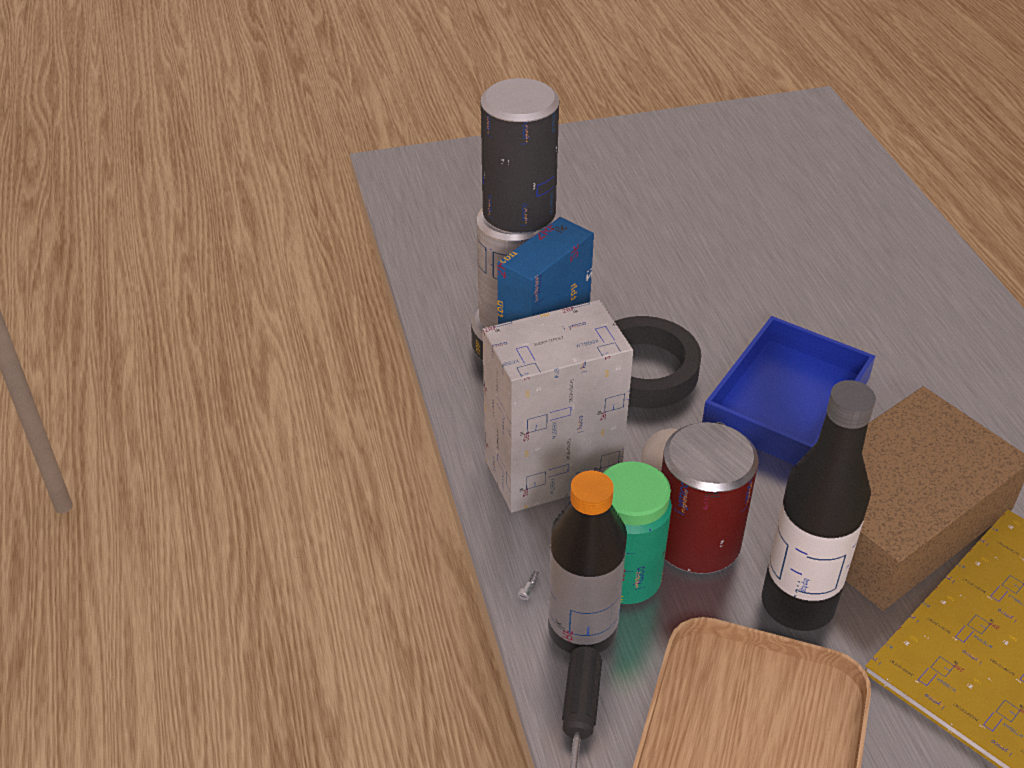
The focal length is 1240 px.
The physical width of the can at x=708, y=495 comes out to 6.5 centimeters.
The true width of the bottle at x=821, y=516 is 5.7 centimeters.
From the roll of tape at x=672, y=343 to the can at x=708, y=495 it is 28.8 centimeters.
Out of the bottle at x=821, y=516 and the roll of tape at x=672, y=343, the one further from the camera is the roll of tape.
The camera is separated from the can at x=708, y=495 by 94.9 centimeters.
